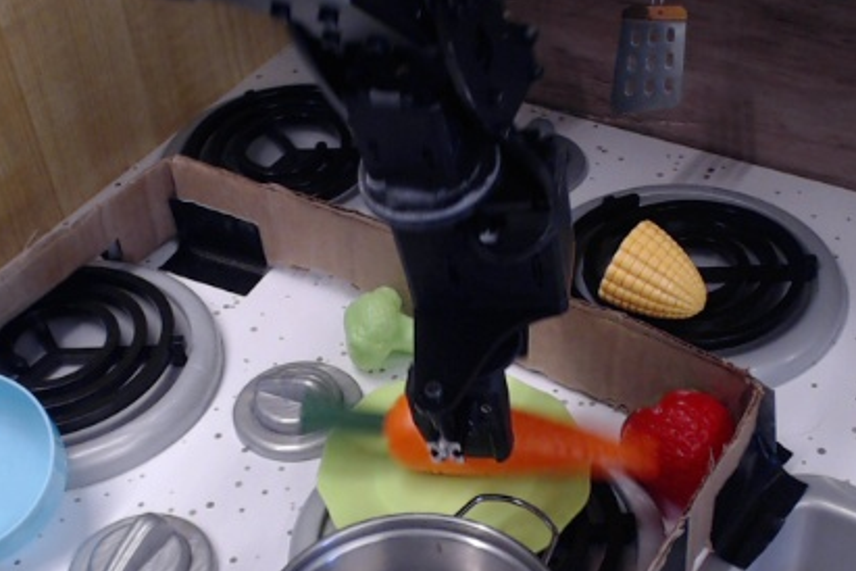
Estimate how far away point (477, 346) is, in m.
0.364
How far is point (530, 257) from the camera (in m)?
0.351
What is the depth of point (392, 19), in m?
0.279
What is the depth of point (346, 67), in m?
0.323
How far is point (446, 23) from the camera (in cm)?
28.9
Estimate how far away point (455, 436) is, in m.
0.369
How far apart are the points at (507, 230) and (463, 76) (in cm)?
5.1
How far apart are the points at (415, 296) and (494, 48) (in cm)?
8.0
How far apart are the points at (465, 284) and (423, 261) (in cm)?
1.4
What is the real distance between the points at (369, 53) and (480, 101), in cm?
3.3
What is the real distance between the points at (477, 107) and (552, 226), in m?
0.042
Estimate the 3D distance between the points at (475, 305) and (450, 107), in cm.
6.8
